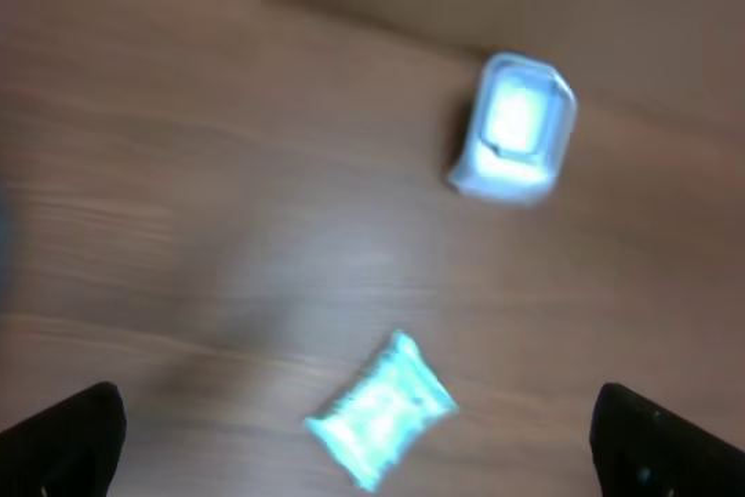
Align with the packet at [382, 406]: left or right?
Right
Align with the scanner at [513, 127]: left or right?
Right
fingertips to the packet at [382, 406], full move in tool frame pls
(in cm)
3.1 cm right; 25.5 cm down; 25.4 cm forward
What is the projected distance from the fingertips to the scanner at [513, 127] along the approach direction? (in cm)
38.8 cm
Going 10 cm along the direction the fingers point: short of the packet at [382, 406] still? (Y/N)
Y
